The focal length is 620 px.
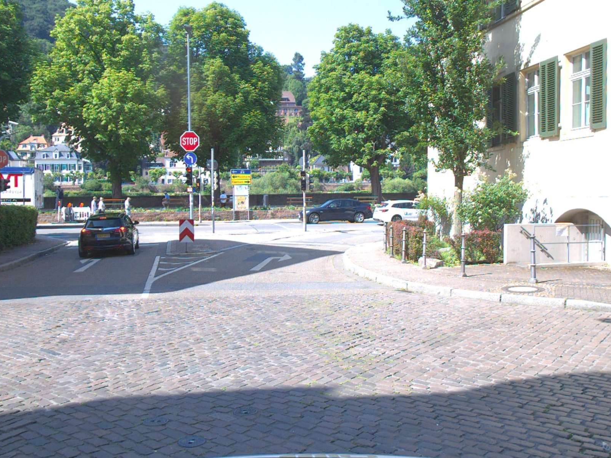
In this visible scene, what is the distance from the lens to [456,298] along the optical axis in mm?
10636

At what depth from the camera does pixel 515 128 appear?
17104 mm

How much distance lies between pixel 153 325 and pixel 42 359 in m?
2.14

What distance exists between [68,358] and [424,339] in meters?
3.99

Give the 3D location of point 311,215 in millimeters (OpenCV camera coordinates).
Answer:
(366, -874, 40334)

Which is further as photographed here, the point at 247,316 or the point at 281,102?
the point at 281,102

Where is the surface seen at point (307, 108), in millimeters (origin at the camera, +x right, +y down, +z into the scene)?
(225, -10629, 56871)

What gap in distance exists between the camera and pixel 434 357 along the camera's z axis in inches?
251

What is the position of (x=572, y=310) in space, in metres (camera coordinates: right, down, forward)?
(4.03, 1.18, 9.39)

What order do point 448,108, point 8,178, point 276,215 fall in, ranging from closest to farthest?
point 448,108, point 8,178, point 276,215

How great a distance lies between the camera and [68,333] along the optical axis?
777 centimetres

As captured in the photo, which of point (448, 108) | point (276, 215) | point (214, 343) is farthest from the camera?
point (276, 215)

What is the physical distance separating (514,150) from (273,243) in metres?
10.6

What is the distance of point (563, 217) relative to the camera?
1556 cm

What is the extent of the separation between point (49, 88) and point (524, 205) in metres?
36.7

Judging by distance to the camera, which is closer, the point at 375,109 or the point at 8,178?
the point at 8,178

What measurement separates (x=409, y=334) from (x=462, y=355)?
95 centimetres

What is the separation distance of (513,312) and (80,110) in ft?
133

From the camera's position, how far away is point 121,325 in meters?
8.22

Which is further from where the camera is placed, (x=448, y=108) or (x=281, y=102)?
(x=281, y=102)

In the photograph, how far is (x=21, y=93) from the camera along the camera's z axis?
4640 centimetres

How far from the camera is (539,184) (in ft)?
53.3

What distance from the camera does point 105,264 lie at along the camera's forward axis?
17.7 meters
